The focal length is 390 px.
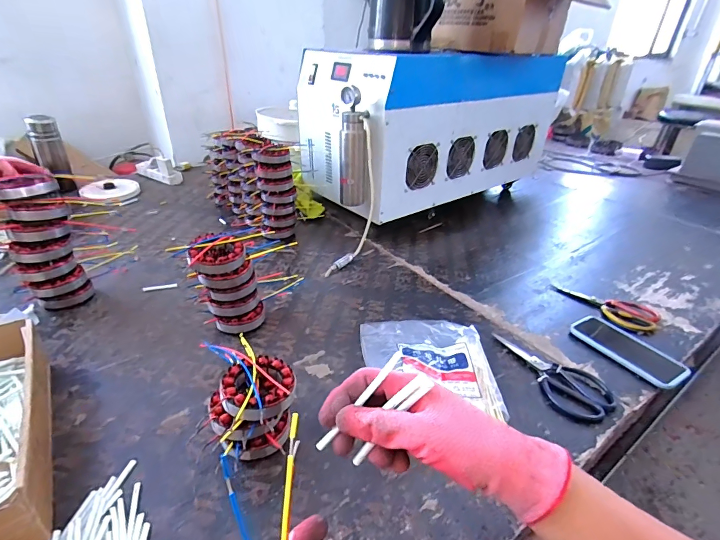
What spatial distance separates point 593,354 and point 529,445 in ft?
1.62

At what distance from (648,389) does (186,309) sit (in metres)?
0.79

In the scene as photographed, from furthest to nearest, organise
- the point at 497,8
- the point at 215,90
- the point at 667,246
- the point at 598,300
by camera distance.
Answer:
1. the point at 215,90
2. the point at 667,246
3. the point at 497,8
4. the point at 598,300

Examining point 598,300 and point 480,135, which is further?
point 480,135

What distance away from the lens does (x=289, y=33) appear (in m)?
1.50

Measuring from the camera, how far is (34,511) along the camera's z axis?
36.1 centimetres

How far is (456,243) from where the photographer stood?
1.03 metres

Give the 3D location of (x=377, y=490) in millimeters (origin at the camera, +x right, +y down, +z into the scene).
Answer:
(20, 256, 452)

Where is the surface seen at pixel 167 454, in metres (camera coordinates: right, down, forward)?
(-0.237, 0.226, 0.478)

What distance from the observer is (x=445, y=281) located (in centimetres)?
84.2

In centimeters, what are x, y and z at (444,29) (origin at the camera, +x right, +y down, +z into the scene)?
(21.5, -61.0, 98.9)

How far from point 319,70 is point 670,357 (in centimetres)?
96.9

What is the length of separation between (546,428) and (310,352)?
36.6 cm

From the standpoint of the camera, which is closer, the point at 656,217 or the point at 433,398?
the point at 433,398

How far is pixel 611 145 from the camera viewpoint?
71.04 inches

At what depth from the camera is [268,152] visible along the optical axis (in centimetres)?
87.7

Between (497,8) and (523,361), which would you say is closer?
(523,361)

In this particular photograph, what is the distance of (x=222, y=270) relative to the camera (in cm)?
61.5

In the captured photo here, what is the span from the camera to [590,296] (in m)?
0.81

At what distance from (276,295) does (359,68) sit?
55.7 cm

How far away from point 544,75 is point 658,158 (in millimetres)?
950

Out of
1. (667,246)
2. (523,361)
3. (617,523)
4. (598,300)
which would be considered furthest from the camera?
(667,246)

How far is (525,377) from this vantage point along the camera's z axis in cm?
61.3
